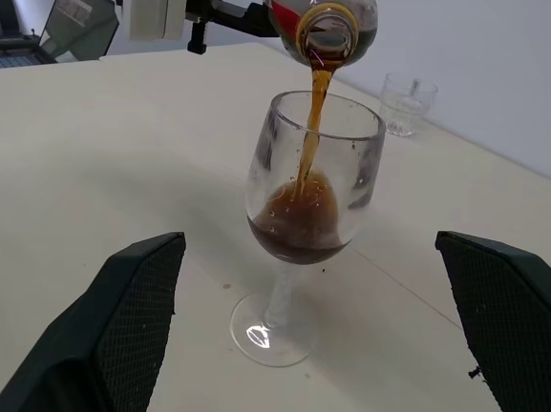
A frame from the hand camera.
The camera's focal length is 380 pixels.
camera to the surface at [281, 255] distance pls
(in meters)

0.206 m

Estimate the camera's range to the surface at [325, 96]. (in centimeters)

20.0 cm

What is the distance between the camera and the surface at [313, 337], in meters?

0.289 m

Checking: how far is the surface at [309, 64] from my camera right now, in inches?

7.7 in

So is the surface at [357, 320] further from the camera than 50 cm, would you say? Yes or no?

no

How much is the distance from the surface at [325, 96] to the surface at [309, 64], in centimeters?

1.8 cm

